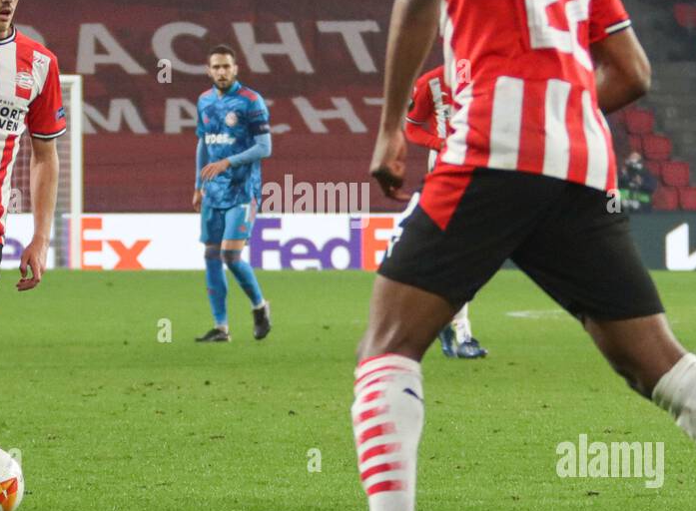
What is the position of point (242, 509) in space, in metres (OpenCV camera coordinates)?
(-0.34, 0.82, 5.97)

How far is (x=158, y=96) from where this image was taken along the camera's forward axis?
2469 cm

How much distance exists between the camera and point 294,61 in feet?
81.5

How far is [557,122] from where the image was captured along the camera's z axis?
4.25 m

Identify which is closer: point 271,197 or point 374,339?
point 374,339

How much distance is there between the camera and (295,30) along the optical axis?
2498cm

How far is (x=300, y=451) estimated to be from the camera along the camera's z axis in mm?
7380

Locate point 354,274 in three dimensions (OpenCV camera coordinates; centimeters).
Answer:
(8, 23, 2155)

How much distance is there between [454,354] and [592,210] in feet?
24.7

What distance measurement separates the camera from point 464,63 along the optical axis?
429 cm

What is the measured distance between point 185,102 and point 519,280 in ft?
19.0

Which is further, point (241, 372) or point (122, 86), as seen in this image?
point (122, 86)

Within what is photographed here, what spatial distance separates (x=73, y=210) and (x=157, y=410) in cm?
1345

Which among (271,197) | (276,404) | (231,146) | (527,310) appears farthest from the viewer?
(271,197)

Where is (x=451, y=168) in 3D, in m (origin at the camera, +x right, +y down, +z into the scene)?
(0.24, -0.20, 4.22)

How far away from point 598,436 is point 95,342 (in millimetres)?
5623

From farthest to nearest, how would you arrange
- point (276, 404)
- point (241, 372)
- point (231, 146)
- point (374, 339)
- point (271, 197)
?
point (271, 197)
point (231, 146)
point (241, 372)
point (276, 404)
point (374, 339)

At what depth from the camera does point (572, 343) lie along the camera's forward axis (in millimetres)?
12781

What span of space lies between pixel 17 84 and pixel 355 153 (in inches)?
693

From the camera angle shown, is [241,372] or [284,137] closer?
[241,372]

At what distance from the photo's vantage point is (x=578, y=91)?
14.2 feet

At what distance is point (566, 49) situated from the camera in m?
4.32

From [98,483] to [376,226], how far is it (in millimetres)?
16362
